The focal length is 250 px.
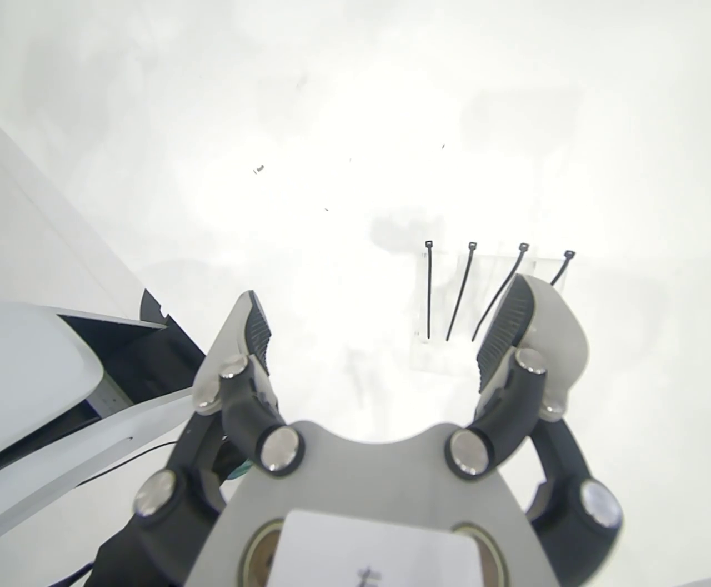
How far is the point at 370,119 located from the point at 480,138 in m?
0.090

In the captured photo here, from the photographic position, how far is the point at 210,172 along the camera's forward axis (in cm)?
24.6

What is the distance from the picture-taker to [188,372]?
583 mm

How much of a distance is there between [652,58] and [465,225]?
0.155 m

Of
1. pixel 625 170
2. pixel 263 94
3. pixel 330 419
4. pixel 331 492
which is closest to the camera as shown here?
pixel 331 492

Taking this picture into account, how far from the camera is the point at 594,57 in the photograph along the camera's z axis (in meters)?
0.168

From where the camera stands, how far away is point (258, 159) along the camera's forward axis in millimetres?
233

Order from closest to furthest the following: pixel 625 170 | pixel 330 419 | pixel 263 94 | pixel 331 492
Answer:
1. pixel 331 492
2. pixel 625 170
3. pixel 263 94
4. pixel 330 419

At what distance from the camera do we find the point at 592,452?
8.27 inches

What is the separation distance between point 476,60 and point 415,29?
5.3cm

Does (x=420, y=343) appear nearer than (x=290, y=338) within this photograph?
Yes

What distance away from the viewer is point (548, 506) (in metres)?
0.062

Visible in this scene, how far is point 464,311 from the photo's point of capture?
0.215 m

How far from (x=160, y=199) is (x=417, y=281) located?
28.6 centimetres

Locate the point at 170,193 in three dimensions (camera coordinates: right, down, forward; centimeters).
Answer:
(-21.8, -8.5, 26.2)

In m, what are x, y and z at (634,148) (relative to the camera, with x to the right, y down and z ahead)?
(0.177, -0.087, 0.171)

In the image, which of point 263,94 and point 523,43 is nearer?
point 523,43

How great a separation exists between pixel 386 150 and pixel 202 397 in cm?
20.3

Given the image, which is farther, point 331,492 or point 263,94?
point 263,94

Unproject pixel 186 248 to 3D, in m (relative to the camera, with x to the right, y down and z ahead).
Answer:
(-0.208, -0.028, 0.270)

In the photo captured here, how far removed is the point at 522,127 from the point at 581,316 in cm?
15.2

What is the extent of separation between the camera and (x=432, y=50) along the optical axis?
188 mm

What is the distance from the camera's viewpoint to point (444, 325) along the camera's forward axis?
22.1cm
